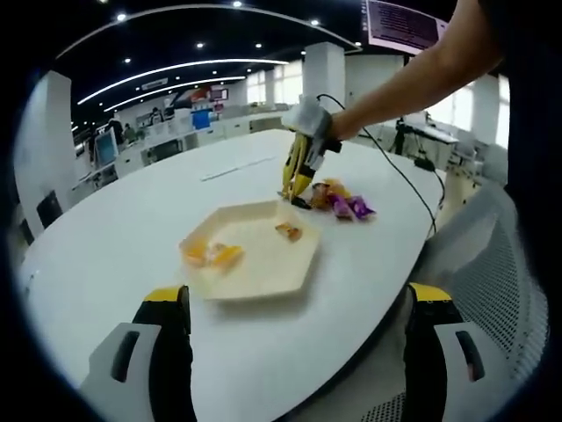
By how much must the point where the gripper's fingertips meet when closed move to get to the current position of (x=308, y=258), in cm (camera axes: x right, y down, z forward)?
(2.0, 1.2, 10.5)

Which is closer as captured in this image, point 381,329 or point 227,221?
point 381,329

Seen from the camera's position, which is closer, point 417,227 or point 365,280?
point 365,280

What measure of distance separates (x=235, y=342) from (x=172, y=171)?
73.9 cm

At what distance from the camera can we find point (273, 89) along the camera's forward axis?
5.433 m

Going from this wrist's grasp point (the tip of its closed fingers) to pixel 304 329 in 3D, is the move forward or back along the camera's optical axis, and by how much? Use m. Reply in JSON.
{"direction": "forward", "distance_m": 0.053}

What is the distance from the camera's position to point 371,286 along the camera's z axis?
0.726ft

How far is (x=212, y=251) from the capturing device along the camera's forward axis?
258 mm

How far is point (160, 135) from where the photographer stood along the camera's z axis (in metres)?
1.760

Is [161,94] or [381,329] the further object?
[161,94]

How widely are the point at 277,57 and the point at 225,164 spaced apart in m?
6.046

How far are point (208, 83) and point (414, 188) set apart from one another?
23.119 feet

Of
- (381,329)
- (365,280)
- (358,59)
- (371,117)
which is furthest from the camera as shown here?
(358,59)

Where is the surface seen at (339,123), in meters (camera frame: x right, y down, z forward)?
(0.093, -0.176, 0.347)

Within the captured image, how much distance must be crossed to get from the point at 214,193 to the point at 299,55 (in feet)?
19.900

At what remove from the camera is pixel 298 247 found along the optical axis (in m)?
0.285

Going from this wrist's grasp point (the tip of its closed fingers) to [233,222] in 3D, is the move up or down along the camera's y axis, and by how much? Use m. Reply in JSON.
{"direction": "up", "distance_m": 0.024}

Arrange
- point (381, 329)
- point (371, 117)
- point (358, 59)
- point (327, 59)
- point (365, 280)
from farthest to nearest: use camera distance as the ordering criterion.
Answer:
point (358, 59), point (327, 59), point (371, 117), point (365, 280), point (381, 329)

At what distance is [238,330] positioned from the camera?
0.173m

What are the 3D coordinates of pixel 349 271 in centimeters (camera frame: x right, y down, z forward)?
(7.8, 8.8, 24.6)

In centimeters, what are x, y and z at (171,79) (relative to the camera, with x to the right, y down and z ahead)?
(-415.1, -436.7, 405.5)

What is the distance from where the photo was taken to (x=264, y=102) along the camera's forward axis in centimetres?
553.5

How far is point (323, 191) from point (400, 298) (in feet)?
0.869

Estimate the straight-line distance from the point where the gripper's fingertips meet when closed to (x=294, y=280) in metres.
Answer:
0.108

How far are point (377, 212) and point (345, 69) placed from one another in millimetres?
5535

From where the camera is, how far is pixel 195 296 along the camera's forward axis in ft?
0.679

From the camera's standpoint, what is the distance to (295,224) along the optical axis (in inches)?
12.50
